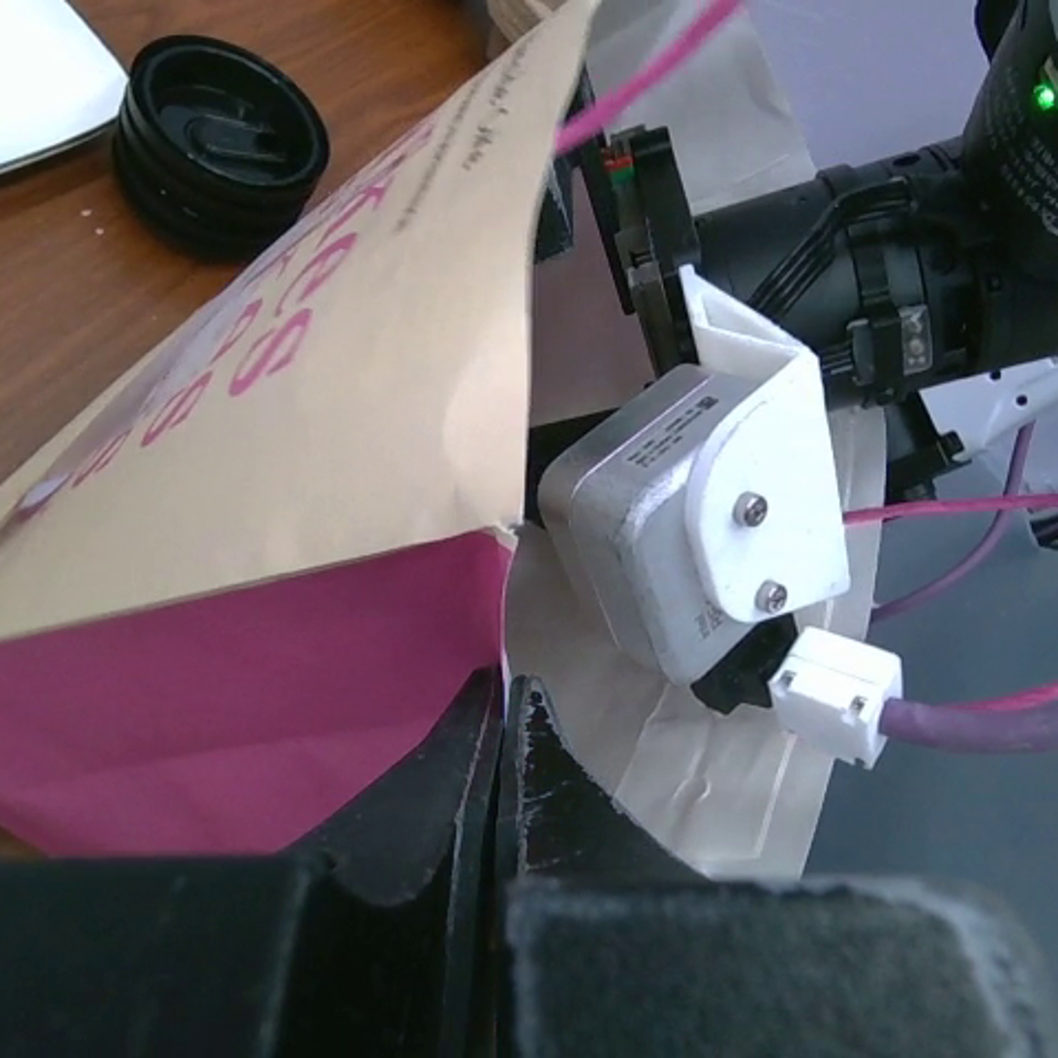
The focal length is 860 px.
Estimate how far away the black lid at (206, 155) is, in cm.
42.4
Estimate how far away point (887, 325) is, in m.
0.19
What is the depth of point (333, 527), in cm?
12.4
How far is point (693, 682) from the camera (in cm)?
15.9
